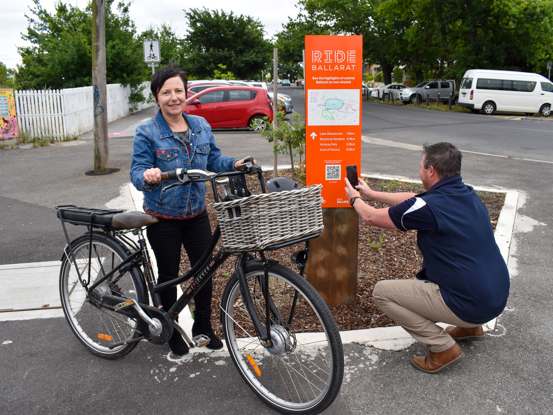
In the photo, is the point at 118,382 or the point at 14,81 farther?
the point at 14,81

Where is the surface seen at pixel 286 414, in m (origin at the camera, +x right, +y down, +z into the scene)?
(0.05, 1.14, 2.52)

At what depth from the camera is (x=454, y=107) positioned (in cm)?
2804

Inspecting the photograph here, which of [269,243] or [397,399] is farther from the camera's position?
[397,399]

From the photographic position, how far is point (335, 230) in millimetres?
3515

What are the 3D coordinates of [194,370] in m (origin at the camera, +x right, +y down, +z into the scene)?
(-0.53, 1.05, 2.96)

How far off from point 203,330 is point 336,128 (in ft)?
5.62

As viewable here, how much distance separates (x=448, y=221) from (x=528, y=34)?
93.9 ft

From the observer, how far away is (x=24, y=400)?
2.73 metres

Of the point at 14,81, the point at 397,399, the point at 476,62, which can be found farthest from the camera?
the point at 476,62

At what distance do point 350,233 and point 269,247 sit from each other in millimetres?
1418

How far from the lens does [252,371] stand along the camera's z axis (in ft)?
9.17

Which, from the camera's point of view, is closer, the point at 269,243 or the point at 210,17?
the point at 269,243

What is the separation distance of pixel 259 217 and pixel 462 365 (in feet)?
5.87

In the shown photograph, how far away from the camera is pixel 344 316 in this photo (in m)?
3.57

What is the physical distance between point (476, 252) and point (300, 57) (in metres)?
50.9

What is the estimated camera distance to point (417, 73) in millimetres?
38835

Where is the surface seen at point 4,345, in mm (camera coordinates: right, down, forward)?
(-1930, 978, 3302)

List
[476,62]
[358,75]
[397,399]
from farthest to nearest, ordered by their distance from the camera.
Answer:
[476,62] > [358,75] > [397,399]

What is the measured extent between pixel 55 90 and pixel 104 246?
40.2 ft

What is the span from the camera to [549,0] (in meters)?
24.3

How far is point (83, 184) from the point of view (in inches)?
321

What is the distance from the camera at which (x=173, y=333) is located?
10.0ft
